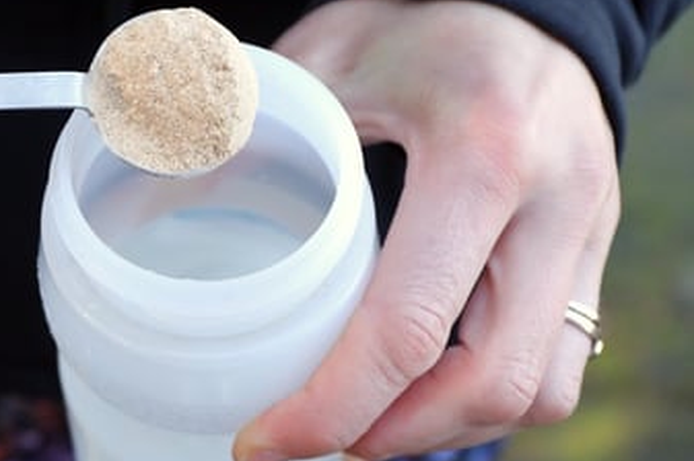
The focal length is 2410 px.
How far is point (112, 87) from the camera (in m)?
0.487
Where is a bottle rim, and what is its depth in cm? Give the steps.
Pixel: (241, 289)
Opposite edges: (52, 264), (361, 165)
Apparent span = sqrt((361 - 52)**2 + (264 - 165)**2) = 324 px
True span ~ 6.6 cm
Distance = focal length * true span / apparent span = 2410 * 6.6 / 324 = 49.1 cm
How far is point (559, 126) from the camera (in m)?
0.510
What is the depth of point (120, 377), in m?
0.500
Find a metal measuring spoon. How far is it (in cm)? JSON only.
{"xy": [122, 89], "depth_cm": 48.6}
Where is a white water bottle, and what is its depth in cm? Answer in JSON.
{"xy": [209, 350], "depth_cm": 48.9}
